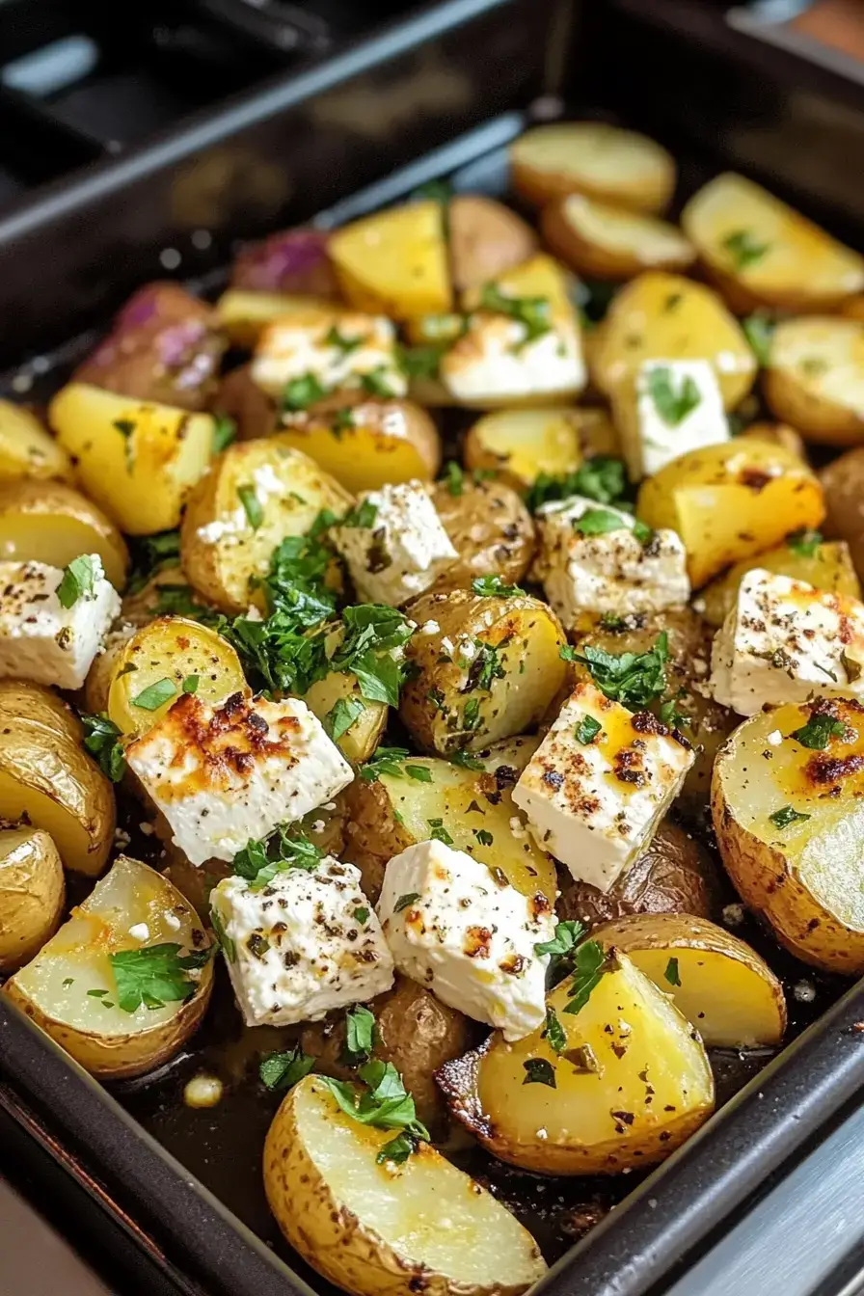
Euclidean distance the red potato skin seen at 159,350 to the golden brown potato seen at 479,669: 15.2 cm.
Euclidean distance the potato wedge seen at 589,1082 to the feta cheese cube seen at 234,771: 9.1 cm.
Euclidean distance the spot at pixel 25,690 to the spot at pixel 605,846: 12.8 cm.
